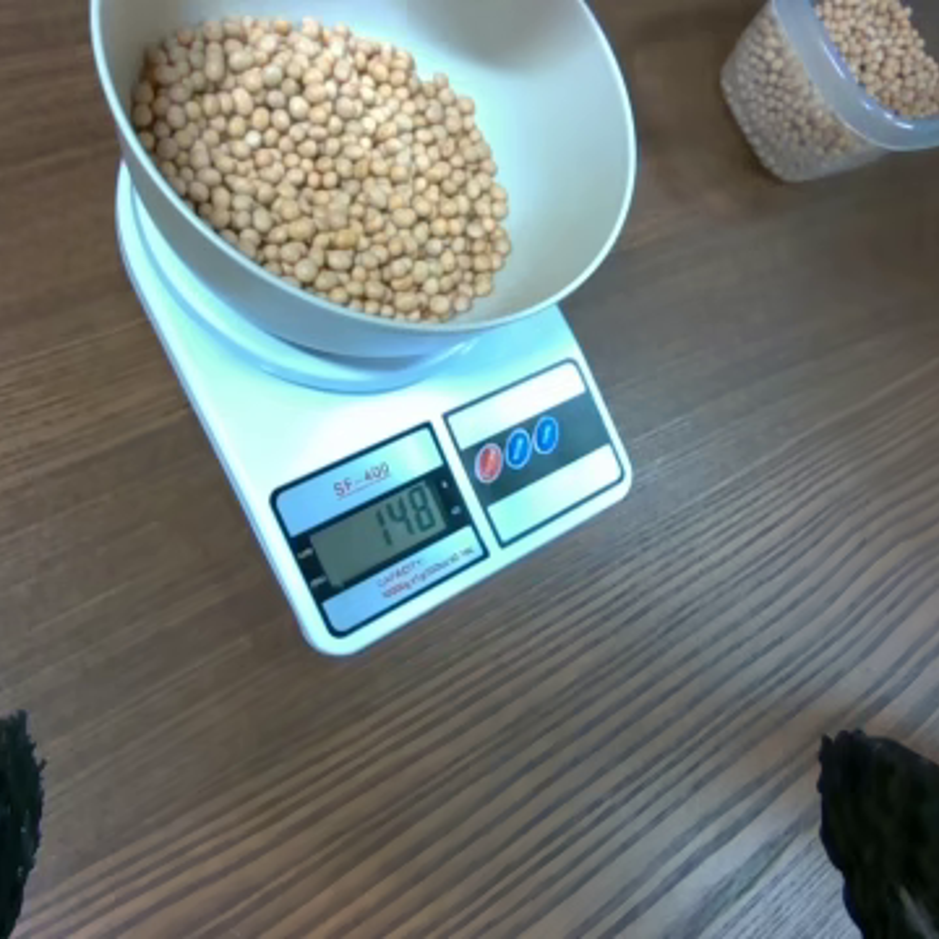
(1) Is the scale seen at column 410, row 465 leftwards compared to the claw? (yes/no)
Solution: yes
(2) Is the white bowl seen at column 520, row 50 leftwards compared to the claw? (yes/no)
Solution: no
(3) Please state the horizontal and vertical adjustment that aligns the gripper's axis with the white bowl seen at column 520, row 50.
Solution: 2.5 cm right and 7.5 cm up
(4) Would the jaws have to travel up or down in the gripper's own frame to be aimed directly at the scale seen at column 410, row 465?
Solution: down
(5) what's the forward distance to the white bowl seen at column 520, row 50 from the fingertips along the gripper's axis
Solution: 26.9 cm
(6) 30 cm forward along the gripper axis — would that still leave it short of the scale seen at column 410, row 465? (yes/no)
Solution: no
